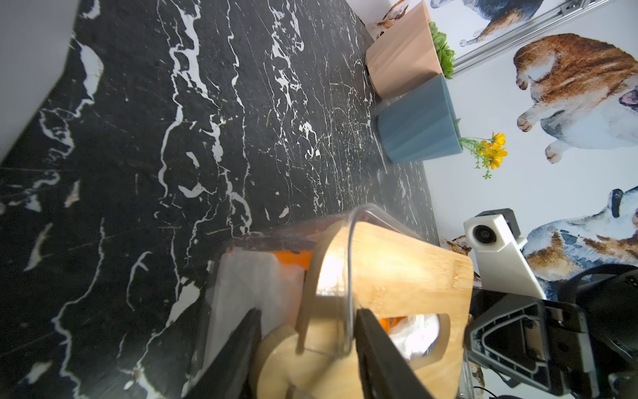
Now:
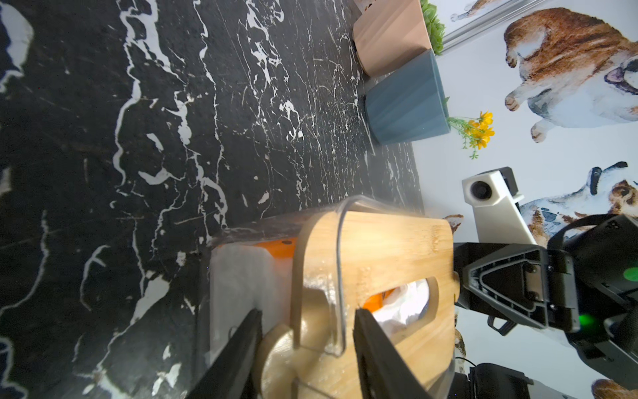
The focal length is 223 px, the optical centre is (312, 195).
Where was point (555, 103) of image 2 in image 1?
[569, 124]
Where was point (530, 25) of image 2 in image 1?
[540, 49]
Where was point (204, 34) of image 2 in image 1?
[236, 64]
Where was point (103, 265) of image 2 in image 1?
[146, 269]
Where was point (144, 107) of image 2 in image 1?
[185, 129]
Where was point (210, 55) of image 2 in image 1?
[240, 82]
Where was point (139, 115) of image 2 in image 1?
[181, 135]
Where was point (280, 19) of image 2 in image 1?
[300, 48]
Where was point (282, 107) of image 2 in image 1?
[301, 128]
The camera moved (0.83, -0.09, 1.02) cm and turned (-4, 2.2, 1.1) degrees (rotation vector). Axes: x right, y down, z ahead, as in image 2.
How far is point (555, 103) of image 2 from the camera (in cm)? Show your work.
Match in image 1: (569, 124)
Lens distortion: small
With the camera's turn undone = (569, 124) rotated by (4, -2.2, -1.1) degrees = (554, 105)
Disparity in y = 105 - 103 = 2 px, too small to triangulate
Depth by eye: about 55.4 cm
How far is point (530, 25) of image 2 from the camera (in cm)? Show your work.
Match in image 1: (540, 49)
Lens distortion: small, but non-square pixels can throw off triangulation
Depth by eye: about 57.9 cm
